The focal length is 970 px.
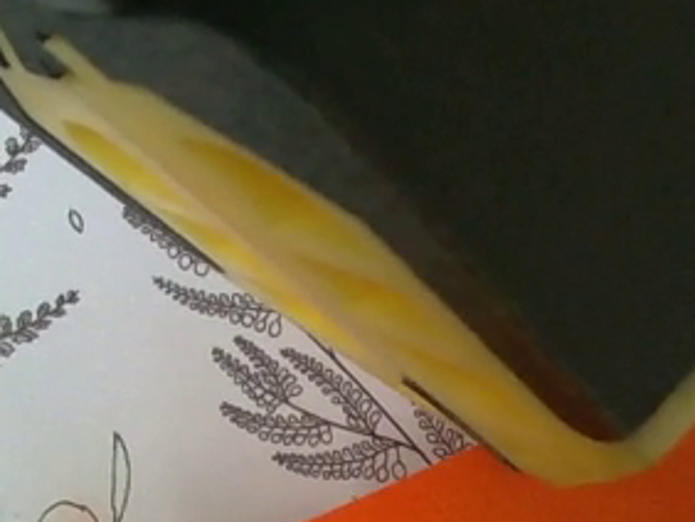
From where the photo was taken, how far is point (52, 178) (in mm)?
127

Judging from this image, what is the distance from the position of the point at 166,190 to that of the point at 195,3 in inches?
1.43

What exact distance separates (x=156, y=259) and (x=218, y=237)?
51 millimetres

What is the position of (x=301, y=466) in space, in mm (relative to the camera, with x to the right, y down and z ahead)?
(-6, 27, 125)

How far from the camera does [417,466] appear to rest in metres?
0.128

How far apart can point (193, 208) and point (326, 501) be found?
0.219ft

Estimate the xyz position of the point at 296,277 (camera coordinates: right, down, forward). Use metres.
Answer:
(-0.004, 0.001, 0.065)

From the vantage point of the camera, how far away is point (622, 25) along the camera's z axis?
0.144 ft

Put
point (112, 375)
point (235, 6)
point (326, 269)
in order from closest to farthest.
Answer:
point (235, 6)
point (326, 269)
point (112, 375)

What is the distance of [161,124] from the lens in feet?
0.157

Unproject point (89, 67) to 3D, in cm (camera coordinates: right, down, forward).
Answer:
(-1.2, -0.9, 4.6)

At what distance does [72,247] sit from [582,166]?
93 mm

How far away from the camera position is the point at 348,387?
0.129 metres

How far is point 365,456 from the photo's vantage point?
5.00 inches

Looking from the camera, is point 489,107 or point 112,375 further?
point 112,375

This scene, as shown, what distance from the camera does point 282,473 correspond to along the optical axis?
0.407ft

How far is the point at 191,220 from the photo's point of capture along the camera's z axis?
77 millimetres

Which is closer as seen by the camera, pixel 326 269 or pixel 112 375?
pixel 326 269

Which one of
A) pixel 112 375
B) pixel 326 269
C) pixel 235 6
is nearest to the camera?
pixel 235 6

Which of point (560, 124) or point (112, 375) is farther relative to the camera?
point (112, 375)

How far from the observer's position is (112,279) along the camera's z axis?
0.126m
